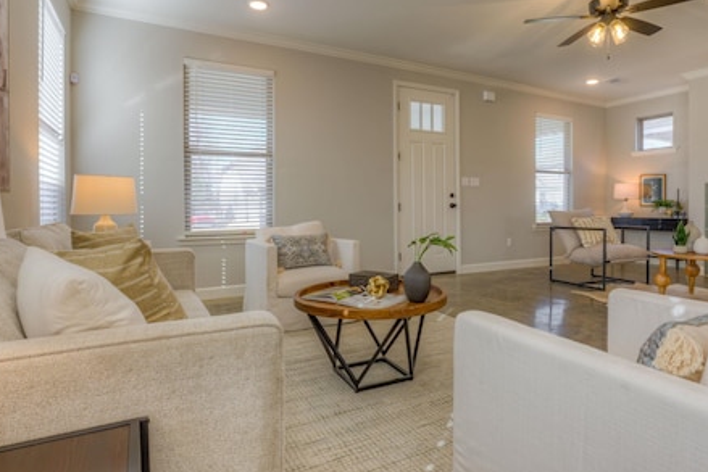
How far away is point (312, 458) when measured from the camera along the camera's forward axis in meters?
1.72

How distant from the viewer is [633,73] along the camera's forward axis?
5081mm

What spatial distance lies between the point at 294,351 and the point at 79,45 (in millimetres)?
3199

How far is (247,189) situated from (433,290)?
2.68m

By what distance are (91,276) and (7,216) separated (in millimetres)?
1539

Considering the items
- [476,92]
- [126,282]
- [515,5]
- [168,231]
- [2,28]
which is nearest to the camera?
[126,282]

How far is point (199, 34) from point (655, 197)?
6.45 meters

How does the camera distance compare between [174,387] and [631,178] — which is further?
[631,178]

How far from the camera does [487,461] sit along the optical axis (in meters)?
1.06

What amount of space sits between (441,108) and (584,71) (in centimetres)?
190

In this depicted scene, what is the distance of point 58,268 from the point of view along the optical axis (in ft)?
3.75

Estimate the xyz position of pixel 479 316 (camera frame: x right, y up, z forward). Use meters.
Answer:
(0.34, -0.21, 1.13)

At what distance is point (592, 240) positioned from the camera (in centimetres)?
472

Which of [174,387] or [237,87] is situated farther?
[237,87]

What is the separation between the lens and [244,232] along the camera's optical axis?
4402 mm

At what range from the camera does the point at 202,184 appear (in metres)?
4.23

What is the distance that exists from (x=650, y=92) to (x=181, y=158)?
6.51 metres

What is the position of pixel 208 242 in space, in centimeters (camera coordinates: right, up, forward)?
(-139, -5, 426)

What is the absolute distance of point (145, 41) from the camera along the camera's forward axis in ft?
12.9

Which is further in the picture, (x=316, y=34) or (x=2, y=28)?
(x=316, y=34)

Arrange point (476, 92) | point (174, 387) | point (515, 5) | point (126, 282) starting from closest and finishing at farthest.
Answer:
point (174, 387), point (126, 282), point (515, 5), point (476, 92)

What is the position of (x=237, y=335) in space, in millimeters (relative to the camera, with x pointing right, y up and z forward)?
(-276, -238, 1072)

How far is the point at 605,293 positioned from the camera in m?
4.09
